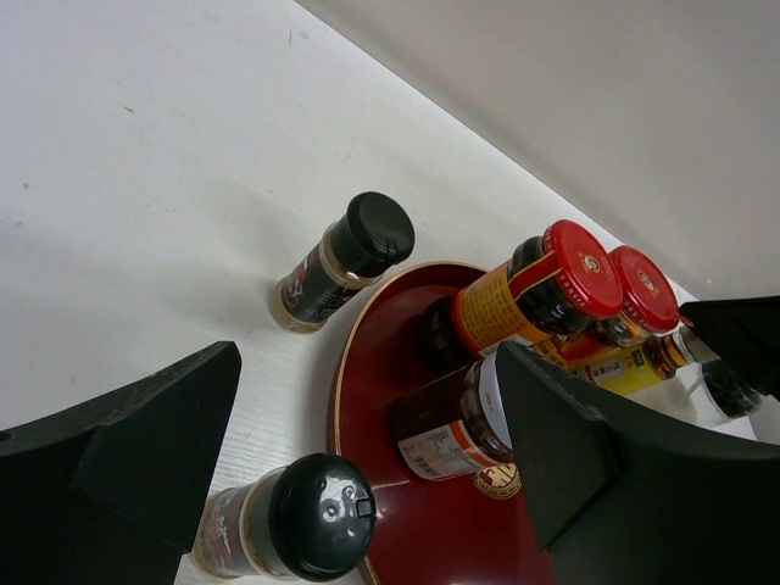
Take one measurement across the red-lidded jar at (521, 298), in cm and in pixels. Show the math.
True size ≈ 14.3 cm
Endpoints: (419, 345), (609, 258)
Size in the image = √((609 − 419)² + (345 − 258)²) = 209 px
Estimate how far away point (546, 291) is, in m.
0.275
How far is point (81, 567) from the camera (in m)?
0.075
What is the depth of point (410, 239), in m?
0.251
